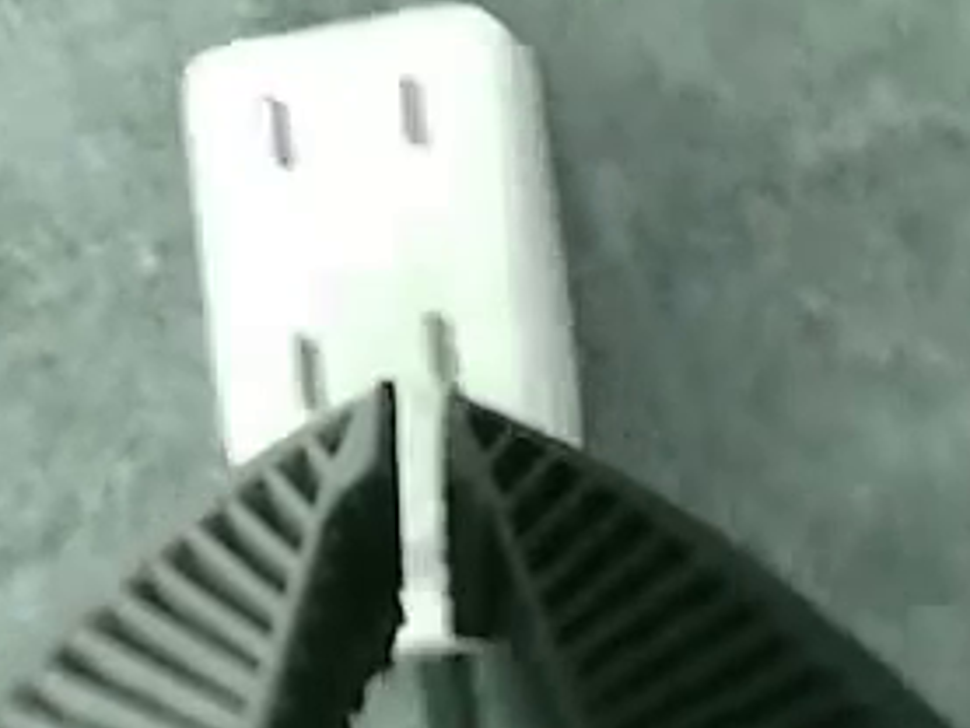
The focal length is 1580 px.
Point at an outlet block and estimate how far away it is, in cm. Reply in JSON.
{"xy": [365, 211], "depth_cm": 13.3}
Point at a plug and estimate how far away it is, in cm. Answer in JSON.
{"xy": [425, 561], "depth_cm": 13.0}
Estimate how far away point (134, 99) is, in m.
0.162
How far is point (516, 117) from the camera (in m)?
0.137
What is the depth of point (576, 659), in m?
0.096
